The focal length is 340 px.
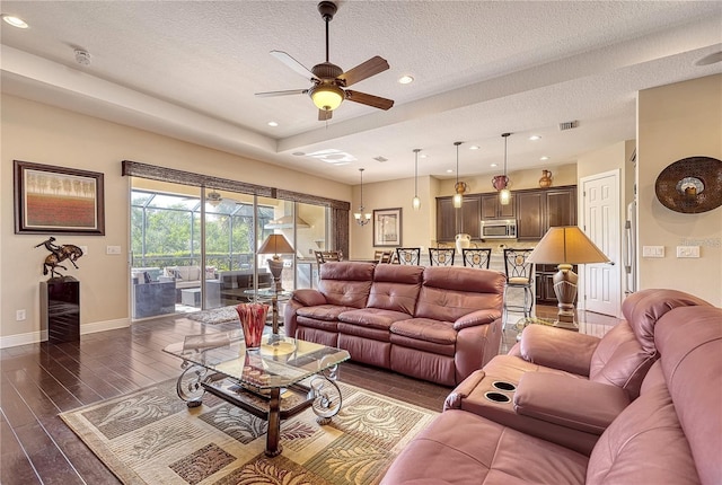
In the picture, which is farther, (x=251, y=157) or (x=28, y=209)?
(x=251, y=157)

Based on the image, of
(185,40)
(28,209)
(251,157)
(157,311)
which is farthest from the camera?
(251,157)

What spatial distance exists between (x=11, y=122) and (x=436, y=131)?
5204mm

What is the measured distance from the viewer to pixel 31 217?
13.1ft

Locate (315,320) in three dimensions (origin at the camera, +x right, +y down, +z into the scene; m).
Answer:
(-0.49, 0.84, 3.59)

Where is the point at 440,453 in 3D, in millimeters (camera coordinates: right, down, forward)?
(268, 713, 1135)

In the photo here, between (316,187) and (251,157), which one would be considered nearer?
(251,157)

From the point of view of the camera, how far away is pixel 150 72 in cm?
375

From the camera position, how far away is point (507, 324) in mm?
4773

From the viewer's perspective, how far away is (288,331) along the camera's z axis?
3803 millimetres

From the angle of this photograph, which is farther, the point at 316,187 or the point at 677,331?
the point at 316,187

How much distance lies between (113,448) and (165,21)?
3.23 metres

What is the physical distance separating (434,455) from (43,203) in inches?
205

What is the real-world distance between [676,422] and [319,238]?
786cm

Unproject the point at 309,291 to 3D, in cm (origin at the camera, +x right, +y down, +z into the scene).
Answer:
(-62, 59, 404)

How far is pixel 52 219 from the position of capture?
416 cm

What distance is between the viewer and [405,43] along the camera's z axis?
3197 mm

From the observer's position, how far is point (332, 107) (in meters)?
2.82

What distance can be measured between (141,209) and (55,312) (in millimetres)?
1752

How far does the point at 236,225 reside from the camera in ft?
20.9

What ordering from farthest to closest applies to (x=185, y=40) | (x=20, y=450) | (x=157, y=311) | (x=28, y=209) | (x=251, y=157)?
(x=251, y=157) → (x=157, y=311) → (x=28, y=209) → (x=185, y=40) → (x=20, y=450)

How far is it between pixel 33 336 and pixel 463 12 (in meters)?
5.76

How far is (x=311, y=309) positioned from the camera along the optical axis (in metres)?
3.70
